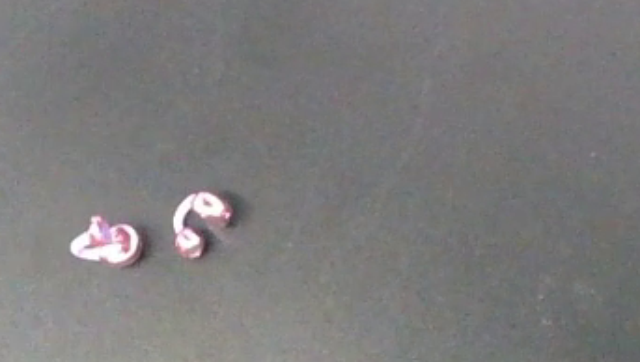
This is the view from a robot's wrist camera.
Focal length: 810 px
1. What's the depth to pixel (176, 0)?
41.8 cm or so.
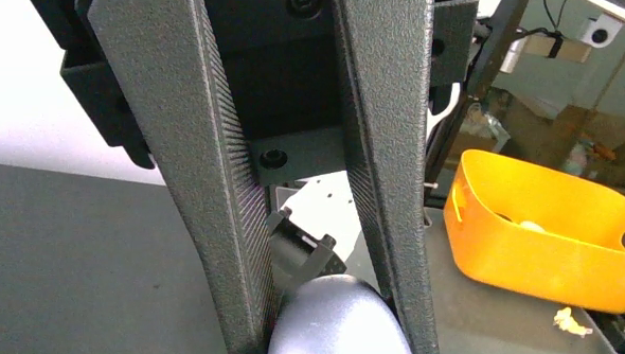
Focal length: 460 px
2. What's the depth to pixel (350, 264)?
58.9 cm or so.
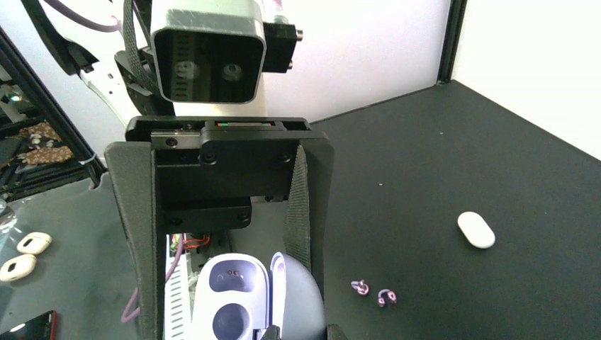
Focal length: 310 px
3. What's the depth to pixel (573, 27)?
58.3 cm or so.
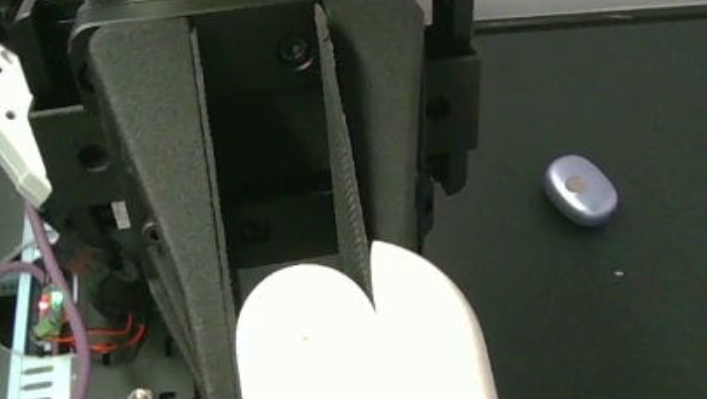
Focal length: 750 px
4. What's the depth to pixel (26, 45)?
16.1 cm or so.
